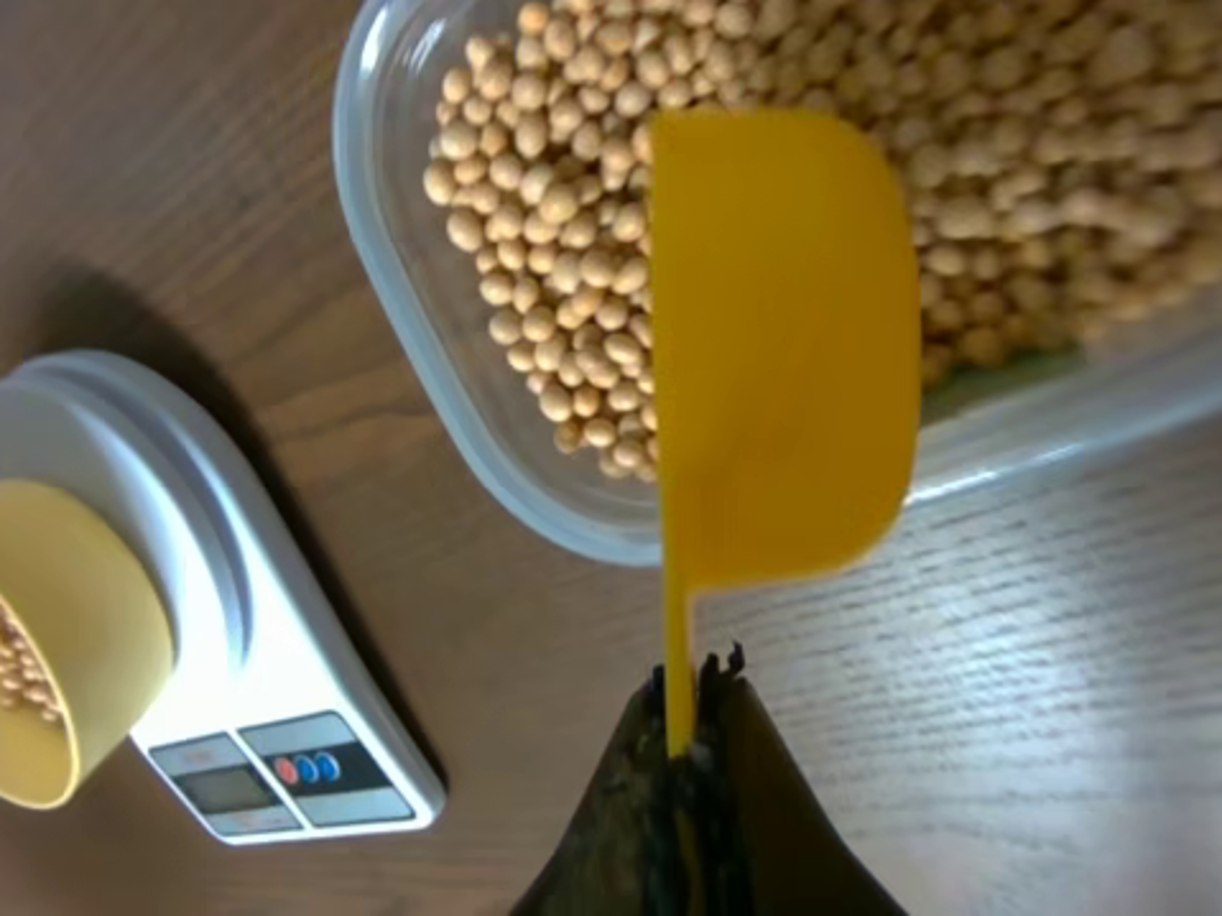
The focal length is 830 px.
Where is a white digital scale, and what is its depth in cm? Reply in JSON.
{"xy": [271, 736], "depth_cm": 32.9}
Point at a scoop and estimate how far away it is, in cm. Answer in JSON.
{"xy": [787, 279], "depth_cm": 9.2}
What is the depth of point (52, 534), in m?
0.270
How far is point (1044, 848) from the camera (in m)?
0.229
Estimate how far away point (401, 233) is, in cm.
16.5
